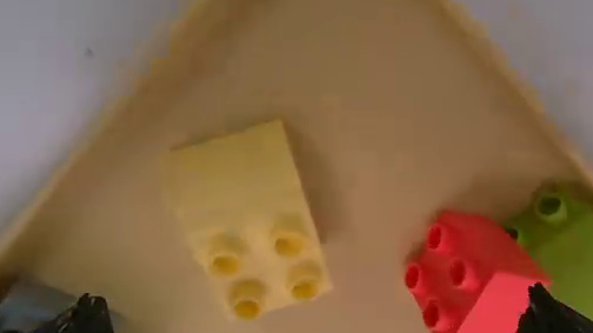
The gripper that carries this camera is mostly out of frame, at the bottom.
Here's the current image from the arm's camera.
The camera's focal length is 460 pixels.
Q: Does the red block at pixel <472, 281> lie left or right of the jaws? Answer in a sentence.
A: For the red block at pixel <472, 281>, it's right.
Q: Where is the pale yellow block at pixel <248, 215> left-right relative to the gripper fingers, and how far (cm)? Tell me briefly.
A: 1.6 cm left, roughly.
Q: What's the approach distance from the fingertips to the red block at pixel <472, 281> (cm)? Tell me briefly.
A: 2.8 cm in the pointing direction.
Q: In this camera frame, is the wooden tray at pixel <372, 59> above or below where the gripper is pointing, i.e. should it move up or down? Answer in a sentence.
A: Head up to aim at the wooden tray.
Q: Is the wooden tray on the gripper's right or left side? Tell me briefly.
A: right
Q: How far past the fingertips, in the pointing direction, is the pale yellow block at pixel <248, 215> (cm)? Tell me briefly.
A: 2.7 cm.
